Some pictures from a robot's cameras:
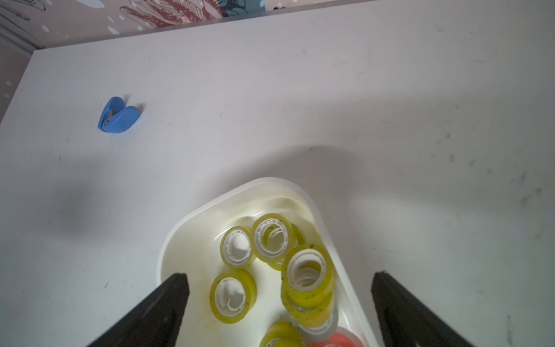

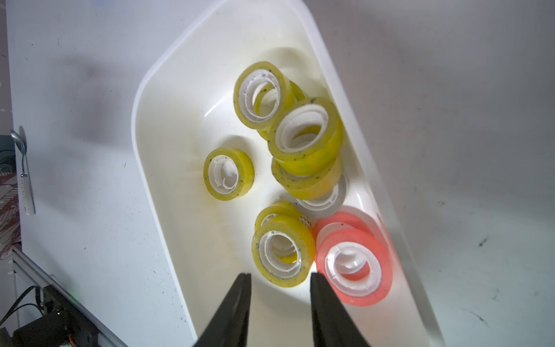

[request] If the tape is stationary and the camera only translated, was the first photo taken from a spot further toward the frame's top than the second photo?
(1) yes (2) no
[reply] 1
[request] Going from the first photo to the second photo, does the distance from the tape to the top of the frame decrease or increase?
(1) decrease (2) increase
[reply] 1
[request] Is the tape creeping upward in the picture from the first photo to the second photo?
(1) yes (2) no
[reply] 1
